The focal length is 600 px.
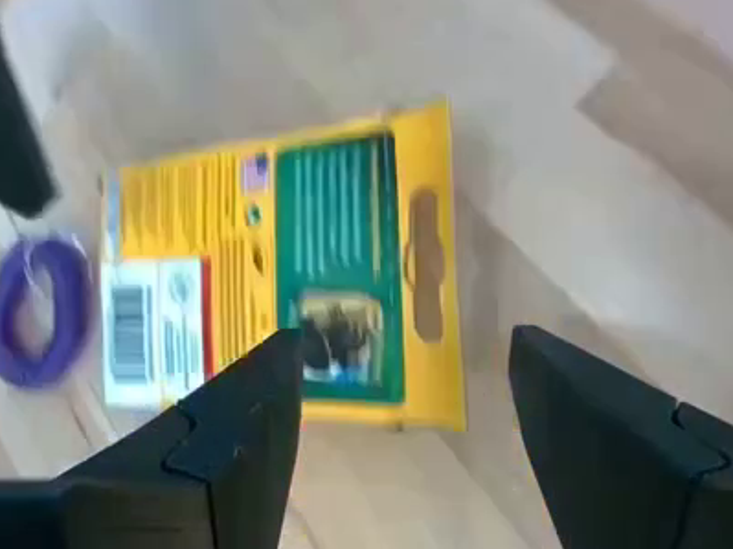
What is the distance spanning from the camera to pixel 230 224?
0.533 ft

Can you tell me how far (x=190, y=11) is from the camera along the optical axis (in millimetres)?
199

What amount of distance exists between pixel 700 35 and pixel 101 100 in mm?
183

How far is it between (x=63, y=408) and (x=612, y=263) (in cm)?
18.9

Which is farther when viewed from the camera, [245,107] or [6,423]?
[6,423]

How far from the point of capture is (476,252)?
15.3 cm

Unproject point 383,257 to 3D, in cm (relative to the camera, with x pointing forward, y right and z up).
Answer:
(14.2, 0.4, 0.4)

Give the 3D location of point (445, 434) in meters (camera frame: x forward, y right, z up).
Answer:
(0.156, 0.020, -0.041)

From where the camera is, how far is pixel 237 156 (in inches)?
6.39

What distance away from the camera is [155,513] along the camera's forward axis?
0.156ft

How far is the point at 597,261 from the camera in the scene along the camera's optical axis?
140mm

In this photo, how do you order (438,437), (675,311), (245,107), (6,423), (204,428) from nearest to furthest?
(204,428), (675,311), (438,437), (245,107), (6,423)

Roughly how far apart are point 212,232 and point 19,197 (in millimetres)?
48

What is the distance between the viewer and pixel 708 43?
0.13 metres

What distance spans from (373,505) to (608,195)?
0.331 feet

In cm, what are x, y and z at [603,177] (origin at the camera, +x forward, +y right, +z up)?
(14.0, 5.5, 2.3)

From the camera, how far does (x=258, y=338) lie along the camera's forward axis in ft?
0.52

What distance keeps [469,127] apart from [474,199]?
1.9cm

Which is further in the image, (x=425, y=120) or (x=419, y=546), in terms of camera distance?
(x=419, y=546)

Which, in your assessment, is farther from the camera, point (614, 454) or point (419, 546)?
point (419, 546)

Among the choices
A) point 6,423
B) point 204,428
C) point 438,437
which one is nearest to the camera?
point 204,428

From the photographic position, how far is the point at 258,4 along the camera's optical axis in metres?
0.19

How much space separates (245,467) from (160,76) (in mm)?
169
